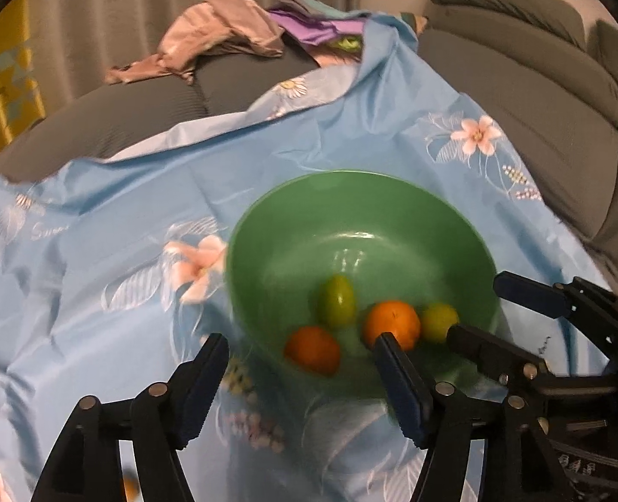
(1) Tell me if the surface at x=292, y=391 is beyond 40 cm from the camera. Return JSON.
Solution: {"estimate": false}
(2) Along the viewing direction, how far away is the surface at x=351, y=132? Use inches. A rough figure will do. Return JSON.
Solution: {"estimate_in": 19}
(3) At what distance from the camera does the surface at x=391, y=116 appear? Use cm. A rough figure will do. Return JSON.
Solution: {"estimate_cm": 51}
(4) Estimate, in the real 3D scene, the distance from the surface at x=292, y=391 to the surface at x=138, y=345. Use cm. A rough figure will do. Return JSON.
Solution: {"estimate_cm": 15}
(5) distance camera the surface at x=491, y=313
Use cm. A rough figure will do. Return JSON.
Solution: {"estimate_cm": 15}
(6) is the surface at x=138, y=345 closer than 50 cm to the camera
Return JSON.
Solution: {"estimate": true}
